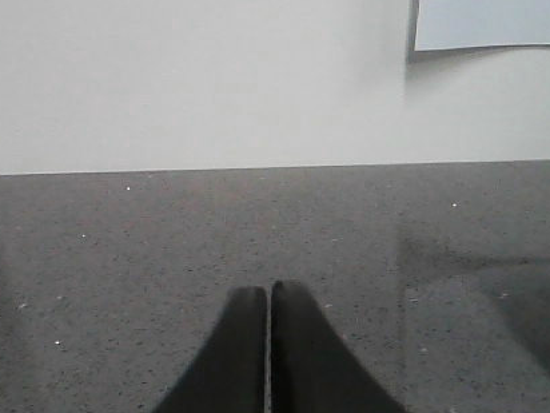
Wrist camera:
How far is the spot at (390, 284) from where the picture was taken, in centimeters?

42.4 centimeters

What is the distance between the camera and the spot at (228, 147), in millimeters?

661 millimeters

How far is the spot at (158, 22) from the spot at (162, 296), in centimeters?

30.7 centimeters

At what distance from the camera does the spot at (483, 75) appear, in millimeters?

633 millimeters

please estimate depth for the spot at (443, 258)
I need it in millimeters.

459 millimeters

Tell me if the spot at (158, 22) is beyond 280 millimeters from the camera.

Yep

